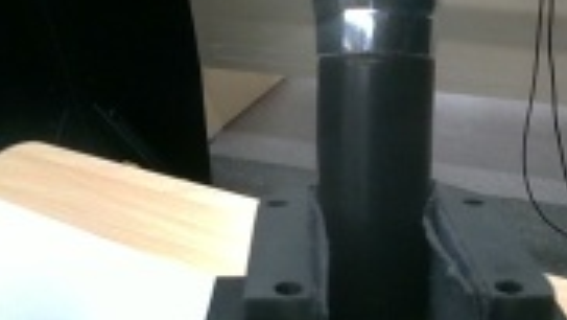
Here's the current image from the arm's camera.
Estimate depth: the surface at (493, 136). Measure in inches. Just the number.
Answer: 59.4
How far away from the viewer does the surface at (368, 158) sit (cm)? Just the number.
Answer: 8.2
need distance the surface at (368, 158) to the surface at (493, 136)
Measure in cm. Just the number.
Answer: 150.0
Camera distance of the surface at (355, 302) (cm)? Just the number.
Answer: 8.8
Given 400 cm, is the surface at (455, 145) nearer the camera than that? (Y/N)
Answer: Y
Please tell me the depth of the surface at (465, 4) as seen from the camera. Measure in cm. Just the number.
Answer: 137.3
